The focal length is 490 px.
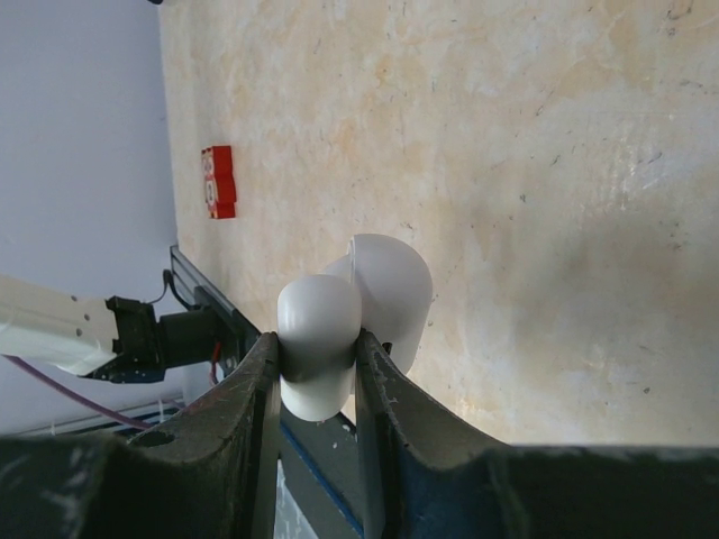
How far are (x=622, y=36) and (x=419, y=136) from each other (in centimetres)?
9.3

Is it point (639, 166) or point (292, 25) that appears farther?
point (292, 25)

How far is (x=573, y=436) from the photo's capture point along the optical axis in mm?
168

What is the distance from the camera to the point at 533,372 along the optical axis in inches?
7.08

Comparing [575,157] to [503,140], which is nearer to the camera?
[575,157]

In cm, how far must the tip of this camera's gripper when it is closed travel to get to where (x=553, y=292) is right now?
8.1

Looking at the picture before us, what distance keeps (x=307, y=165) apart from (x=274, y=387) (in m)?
0.234

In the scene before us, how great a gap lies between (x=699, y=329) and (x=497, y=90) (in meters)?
0.101

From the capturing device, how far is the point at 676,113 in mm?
128

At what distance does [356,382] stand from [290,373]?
0.75 inches

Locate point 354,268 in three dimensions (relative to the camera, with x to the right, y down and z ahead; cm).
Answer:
(-0.2, 0.0, 13.9)

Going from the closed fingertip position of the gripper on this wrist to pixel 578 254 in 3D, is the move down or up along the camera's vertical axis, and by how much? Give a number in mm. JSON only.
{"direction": "up", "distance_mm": 26}

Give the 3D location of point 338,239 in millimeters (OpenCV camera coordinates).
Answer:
(-13, -18, 296)

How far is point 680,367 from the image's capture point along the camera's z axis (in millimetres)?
136

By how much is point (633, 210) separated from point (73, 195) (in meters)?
0.787

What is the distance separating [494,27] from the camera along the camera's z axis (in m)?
0.175

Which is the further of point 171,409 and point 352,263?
point 171,409

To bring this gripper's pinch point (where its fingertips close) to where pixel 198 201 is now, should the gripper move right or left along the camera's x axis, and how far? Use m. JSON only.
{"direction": "left", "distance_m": 0.194}

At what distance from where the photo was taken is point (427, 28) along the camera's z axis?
205 millimetres

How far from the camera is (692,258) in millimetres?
129

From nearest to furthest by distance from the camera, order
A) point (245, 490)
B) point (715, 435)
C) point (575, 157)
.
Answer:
point (245, 490) < point (715, 435) < point (575, 157)

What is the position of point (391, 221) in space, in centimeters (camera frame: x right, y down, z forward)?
(1.6, -2.4, 24.6)

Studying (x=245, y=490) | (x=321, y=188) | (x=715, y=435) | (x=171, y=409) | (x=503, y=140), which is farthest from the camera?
(x=171, y=409)

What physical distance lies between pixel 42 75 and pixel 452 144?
71.3 cm

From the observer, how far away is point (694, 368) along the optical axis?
13.2 cm

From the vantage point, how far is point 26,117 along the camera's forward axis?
0.668 meters

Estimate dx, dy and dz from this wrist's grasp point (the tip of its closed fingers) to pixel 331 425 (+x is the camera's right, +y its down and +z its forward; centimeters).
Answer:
(-0.8, 8.7, 18.7)
